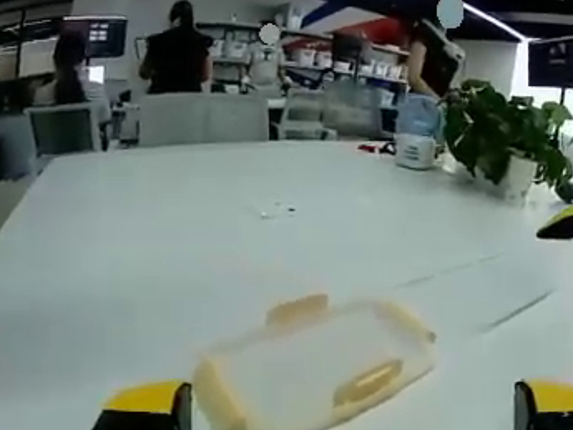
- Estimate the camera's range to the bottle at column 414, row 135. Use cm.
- 91.7 centimeters
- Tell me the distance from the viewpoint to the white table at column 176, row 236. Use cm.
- 46.9 centimeters
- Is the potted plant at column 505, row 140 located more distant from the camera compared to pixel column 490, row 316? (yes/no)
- yes
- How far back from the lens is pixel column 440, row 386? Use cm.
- 23.5 centimeters
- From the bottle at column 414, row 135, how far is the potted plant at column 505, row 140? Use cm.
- 28.1 centimeters
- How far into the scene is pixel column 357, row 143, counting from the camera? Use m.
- 1.270 meters
